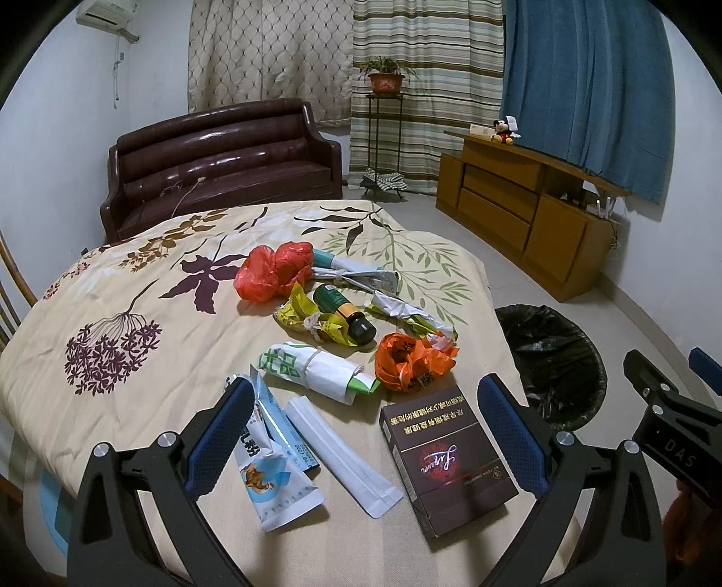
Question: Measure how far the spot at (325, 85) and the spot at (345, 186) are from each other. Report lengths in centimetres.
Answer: 108.2 cm

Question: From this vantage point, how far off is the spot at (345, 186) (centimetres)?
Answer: 259.1 cm

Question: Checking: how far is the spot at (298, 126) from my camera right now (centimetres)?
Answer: 211.0 cm

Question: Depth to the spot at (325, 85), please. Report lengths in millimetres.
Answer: 2003 mm

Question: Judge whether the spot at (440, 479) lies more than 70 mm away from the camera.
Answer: yep

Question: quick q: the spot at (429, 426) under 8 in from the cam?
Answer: yep

